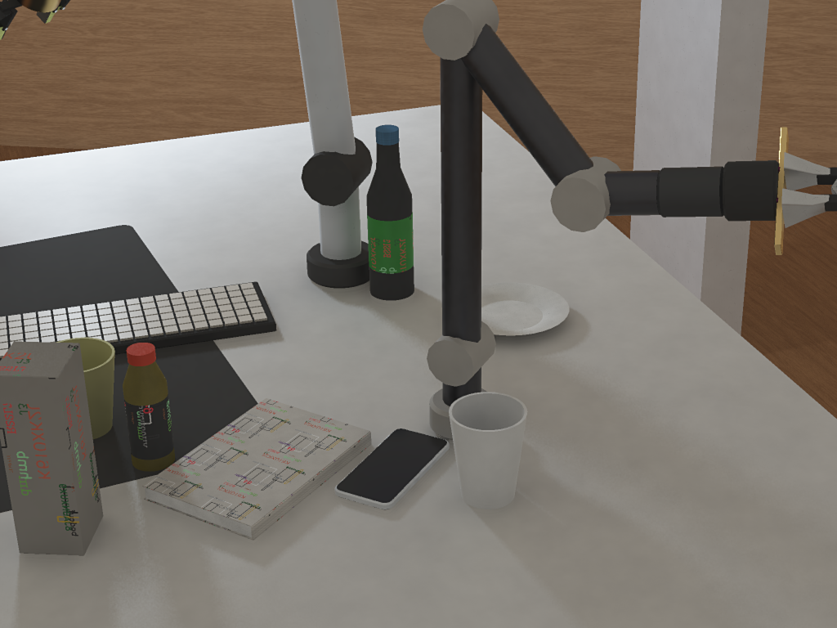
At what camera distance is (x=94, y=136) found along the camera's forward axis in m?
5.063

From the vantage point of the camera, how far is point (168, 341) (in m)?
1.902

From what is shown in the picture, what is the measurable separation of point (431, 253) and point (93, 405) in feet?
2.054

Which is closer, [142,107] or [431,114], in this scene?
[431,114]

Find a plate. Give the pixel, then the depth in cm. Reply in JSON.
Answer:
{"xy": [521, 308], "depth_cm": 197.5}

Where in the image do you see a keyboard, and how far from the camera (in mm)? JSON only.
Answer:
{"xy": [149, 319], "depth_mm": 1940}

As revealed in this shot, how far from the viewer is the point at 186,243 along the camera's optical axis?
219.6 cm

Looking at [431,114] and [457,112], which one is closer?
[457,112]

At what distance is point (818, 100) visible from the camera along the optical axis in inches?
180.14

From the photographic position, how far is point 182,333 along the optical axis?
1.910 metres

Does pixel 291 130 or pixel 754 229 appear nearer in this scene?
pixel 291 130

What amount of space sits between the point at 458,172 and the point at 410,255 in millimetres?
450

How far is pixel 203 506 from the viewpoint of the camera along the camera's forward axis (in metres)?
1.554

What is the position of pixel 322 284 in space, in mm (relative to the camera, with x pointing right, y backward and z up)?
(-131, -2052, 39)

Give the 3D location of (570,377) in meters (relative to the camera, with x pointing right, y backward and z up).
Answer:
(0.183, -1.816, -0.076)

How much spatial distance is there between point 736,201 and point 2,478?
83.3 centimetres

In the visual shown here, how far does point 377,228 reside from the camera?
197.2 centimetres

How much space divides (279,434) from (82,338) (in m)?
0.257

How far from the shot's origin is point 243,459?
64.27 inches
